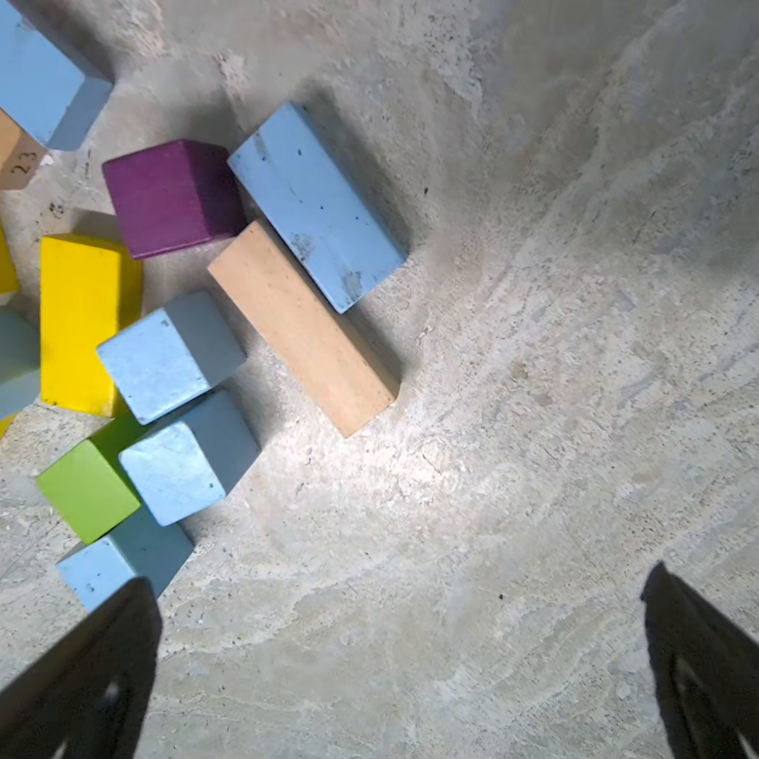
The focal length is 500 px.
Prompt: Does the purple cube near x=173, y=189 have a width larger than 59 mm?
A. Yes
B. No
Response: B.

Prompt: Tell me the distance from the viewpoint to the purple cube near x=173, y=189.
A. 151 mm
B. 79 mm
C. 41 mm
D. 289 mm
Response: A.

